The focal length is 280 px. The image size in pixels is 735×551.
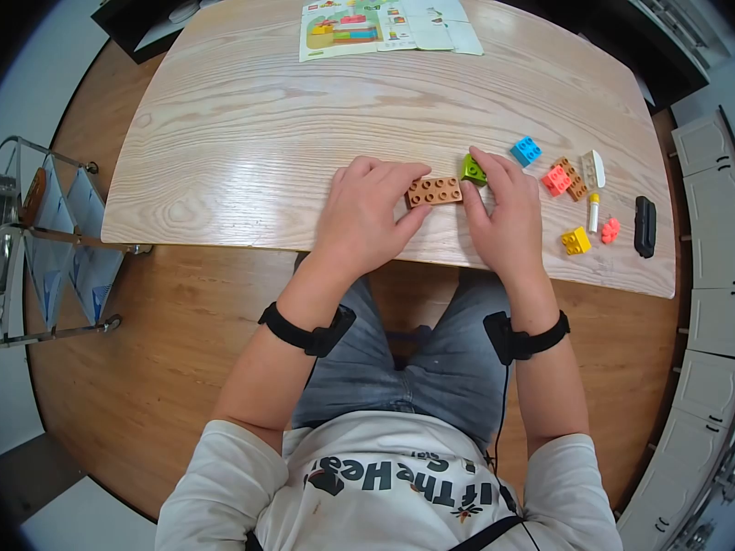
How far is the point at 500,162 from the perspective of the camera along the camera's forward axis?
285mm

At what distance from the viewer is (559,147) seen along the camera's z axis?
0.318 m

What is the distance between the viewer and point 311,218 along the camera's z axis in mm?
323

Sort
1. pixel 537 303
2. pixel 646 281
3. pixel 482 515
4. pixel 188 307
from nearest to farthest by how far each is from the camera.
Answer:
1. pixel 482 515
2. pixel 537 303
3. pixel 646 281
4. pixel 188 307

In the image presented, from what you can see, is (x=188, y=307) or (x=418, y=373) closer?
(x=418, y=373)

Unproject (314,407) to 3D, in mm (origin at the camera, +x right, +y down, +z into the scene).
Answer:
(-91, 218, 429)

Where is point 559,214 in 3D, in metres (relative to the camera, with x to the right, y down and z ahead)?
(0.260, -0.088, 0.315)

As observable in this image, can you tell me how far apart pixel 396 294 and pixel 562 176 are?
0.767 m

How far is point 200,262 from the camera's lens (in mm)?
1079

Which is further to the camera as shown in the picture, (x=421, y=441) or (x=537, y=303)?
(x=421, y=441)

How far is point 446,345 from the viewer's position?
0.498m

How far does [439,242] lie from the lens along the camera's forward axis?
12.56 inches

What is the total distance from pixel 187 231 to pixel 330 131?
0.232 meters

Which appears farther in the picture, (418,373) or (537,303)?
(418,373)

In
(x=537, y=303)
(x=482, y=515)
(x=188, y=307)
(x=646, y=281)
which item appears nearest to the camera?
(x=482, y=515)

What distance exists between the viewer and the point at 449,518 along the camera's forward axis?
19.1cm

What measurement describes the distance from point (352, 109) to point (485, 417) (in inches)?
21.20

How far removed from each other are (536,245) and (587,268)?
0.141m

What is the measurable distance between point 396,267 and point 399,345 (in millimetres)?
297

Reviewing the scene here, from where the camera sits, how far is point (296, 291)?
0.274 metres

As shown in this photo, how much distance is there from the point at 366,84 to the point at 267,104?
0.140 m

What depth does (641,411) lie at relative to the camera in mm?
1042

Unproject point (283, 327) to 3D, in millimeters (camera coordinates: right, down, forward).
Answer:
(-87, 53, 278)
